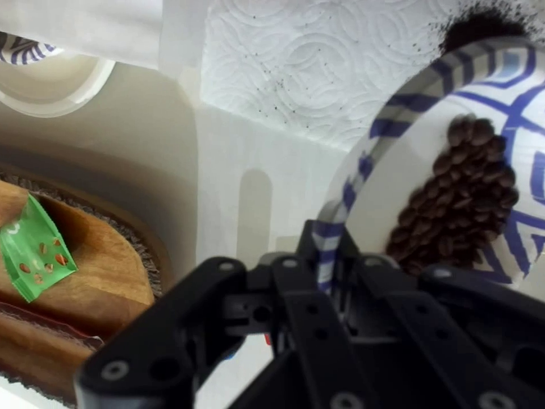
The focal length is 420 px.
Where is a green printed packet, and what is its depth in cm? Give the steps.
Position in the image: (37, 257)
Endpoints: (11, 221), (54, 283)
Size in pixels = √((54 - 11)² + (283 - 221)²) = 75 px
Actual size ≈ 7.6 cm
Distance from the camera = focal length × actual size / size in pixels = 420 × 7.6 / 75 = 42.6 cm
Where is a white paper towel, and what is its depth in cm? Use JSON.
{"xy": [310, 60], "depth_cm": 29.5}
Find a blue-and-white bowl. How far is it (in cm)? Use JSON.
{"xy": [17, 50], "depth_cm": 35.2}
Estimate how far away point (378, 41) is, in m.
0.274
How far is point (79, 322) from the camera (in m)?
0.465
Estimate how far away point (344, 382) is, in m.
0.073
